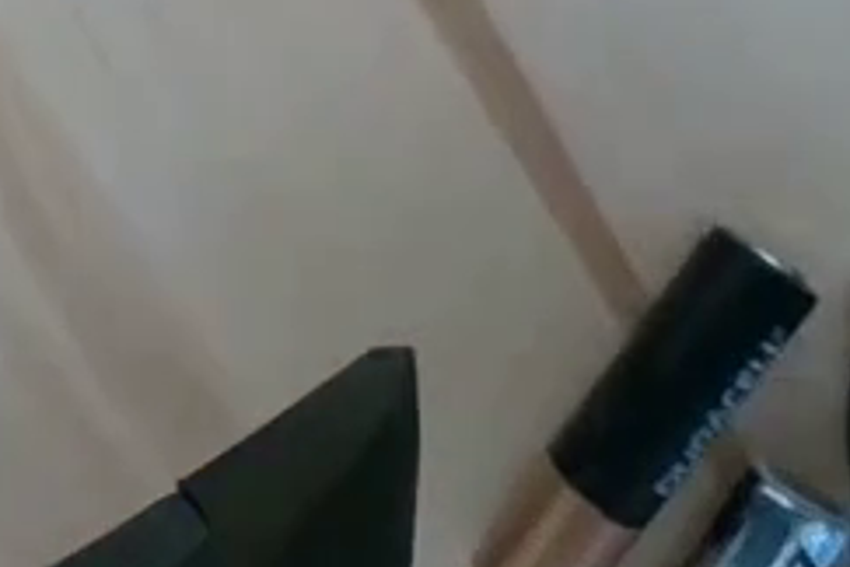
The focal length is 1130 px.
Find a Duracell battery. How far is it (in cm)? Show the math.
Pixel: (729, 309)
Edges: (589, 395), (690, 469)
Size in the image = √((690 − 589)² + (469 − 395)²) = 125 px
Physical size ≈ 1.4 cm
Distance = focal length × physical size / size in the image = 1130 × 1.4 / 125 = 12.7 cm
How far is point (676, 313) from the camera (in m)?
0.12
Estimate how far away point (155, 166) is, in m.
0.13
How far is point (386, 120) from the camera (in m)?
0.13
